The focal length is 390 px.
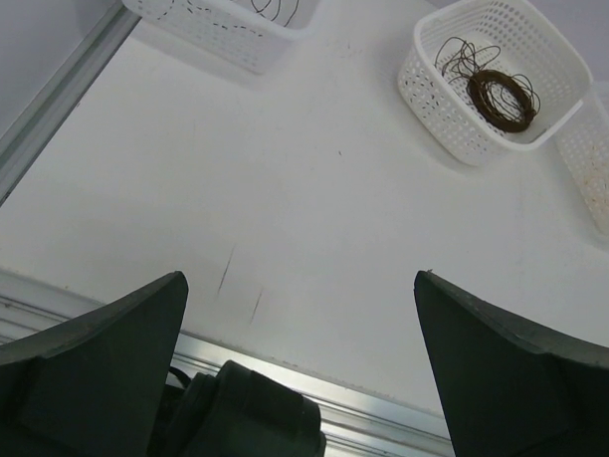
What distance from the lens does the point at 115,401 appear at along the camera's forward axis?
9.3cm

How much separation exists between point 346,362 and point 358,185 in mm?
217

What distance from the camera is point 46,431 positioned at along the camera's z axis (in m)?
0.069

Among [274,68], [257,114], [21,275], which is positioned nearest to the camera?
[21,275]

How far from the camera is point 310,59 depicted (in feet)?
1.831

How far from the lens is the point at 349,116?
0.540 m

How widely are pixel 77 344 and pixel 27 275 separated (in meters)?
0.327

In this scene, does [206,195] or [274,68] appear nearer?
[206,195]

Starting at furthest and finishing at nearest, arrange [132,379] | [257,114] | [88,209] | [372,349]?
[257,114] > [372,349] > [88,209] > [132,379]

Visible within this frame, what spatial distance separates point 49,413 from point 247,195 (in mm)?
378

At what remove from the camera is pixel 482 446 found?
94 millimetres

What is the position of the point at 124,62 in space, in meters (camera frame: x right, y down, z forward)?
(-0.209, -0.193, 0.453)

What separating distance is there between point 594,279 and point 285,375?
509 mm

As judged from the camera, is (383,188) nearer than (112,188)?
No

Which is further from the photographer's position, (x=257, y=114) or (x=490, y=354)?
(x=257, y=114)

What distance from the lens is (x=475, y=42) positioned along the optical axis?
72.1cm

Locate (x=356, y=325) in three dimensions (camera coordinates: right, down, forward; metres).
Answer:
(0.057, 0.105, 0.425)

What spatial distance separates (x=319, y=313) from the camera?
1.366ft

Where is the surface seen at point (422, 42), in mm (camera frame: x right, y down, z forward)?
(177, -279, 586)

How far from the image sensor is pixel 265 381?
0.781ft

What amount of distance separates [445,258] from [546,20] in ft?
1.645

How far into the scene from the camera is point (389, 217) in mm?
496

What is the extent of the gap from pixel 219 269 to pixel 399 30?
520 mm
